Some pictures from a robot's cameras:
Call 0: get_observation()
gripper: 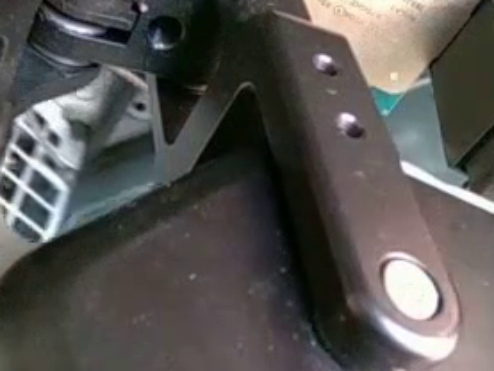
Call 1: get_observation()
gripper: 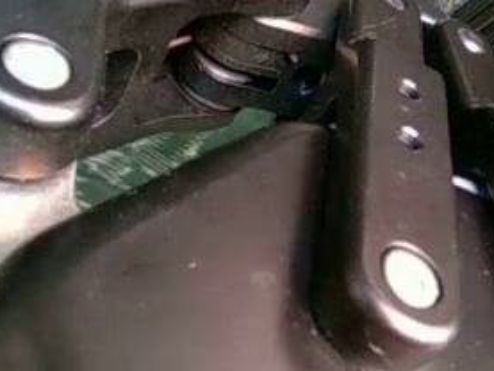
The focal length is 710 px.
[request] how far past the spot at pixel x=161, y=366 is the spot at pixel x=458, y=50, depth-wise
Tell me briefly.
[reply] 5.1 centimeters behind.
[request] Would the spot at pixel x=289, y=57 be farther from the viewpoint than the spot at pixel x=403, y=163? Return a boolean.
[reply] true
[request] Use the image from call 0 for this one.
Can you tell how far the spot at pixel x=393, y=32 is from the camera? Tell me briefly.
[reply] I'd estimate 14.0 centimeters.
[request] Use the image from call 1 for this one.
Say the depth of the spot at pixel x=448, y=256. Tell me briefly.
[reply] Looks like 6.5 centimeters.
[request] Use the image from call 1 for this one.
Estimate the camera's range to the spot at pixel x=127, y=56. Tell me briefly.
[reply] Depth: 9.4 centimeters.
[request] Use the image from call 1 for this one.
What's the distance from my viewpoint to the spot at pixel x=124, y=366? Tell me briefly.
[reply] It's about 5.2 centimeters away.
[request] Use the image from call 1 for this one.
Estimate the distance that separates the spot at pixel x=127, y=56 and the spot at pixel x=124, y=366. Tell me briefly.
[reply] They're about 5.2 centimeters apart.
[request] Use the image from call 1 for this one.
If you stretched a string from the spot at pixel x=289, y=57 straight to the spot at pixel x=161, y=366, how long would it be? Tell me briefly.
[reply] Roughly 6.3 centimeters.
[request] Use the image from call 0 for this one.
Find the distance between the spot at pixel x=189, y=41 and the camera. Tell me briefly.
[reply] 10.3 centimeters.
